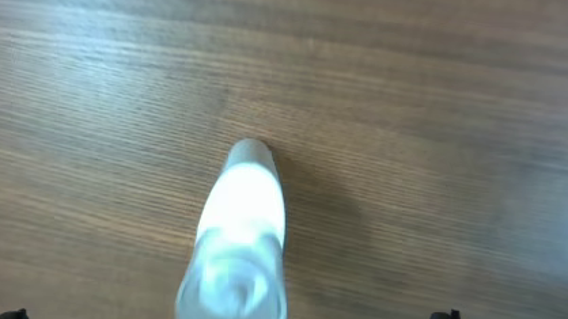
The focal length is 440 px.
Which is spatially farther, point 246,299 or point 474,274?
point 474,274

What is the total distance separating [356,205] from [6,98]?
0.21 metres

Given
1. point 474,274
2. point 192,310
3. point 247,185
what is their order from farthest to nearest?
point 474,274 → point 247,185 → point 192,310

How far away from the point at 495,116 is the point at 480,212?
54 millimetres

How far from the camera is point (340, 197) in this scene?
0.836ft

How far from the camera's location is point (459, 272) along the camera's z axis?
265mm

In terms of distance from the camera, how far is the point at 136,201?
0.820 ft

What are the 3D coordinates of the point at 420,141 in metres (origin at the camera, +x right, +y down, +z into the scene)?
(0.073, -0.009, 0.252)

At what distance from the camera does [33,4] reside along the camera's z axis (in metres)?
0.23

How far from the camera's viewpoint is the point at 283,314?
12.1 cm

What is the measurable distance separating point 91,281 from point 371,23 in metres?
0.22

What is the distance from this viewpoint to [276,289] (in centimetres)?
12.1

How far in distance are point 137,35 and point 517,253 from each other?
24.5 centimetres

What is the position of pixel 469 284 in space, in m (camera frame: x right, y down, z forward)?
(0.106, 0.073, 0.266)

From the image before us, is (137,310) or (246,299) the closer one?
(246,299)

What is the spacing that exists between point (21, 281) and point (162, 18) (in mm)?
183

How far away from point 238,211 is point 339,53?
0.424ft

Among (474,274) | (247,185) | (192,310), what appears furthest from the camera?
(474,274)

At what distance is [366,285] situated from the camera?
10.39 inches

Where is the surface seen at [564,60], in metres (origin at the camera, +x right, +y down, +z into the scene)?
(0.144, -0.051, 0.248)

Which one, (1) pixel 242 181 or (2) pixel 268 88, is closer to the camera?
(1) pixel 242 181

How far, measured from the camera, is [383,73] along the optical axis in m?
0.24

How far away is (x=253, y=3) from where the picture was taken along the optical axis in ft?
0.78
